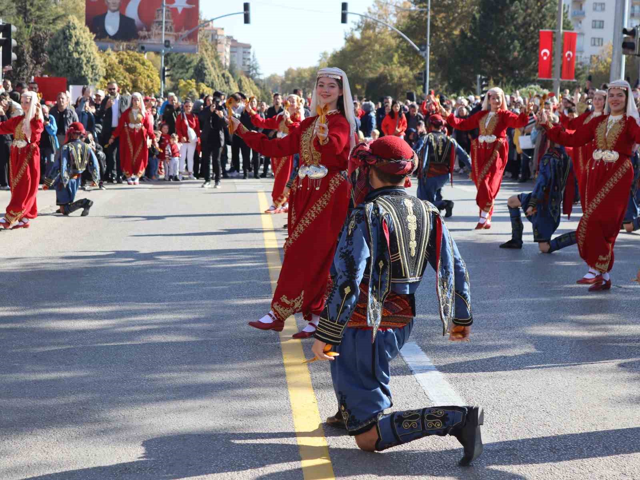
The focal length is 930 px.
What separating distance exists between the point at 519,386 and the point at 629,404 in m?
0.63

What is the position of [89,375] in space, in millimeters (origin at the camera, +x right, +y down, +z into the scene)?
(-1406, 823, 5672)

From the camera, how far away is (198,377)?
563 centimetres

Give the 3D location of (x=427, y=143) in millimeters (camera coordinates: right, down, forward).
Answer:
(1588, -1430, 13828)

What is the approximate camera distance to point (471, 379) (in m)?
5.66

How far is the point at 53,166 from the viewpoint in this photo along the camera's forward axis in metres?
14.1

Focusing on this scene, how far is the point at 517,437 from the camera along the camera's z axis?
15.1 ft

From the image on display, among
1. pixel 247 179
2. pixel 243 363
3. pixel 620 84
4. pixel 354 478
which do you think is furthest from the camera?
pixel 247 179

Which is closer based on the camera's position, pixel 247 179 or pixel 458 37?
pixel 247 179

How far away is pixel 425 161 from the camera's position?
13.8m

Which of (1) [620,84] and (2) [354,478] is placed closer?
(2) [354,478]

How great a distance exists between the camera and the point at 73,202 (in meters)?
14.4

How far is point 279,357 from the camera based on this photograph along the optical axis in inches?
243

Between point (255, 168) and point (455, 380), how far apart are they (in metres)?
18.2

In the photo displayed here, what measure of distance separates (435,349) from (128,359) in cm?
208

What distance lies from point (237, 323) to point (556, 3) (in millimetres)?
73858

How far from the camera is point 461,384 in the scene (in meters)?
5.54

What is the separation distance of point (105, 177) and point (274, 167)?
25.4ft

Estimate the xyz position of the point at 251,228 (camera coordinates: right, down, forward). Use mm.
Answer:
(-975, -172, 13320)

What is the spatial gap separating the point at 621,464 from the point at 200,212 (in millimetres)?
11727

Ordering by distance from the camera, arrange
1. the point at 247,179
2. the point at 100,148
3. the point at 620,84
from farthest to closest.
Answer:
1. the point at 247,179
2. the point at 100,148
3. the point at 620,84

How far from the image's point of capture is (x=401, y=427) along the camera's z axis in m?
4.14
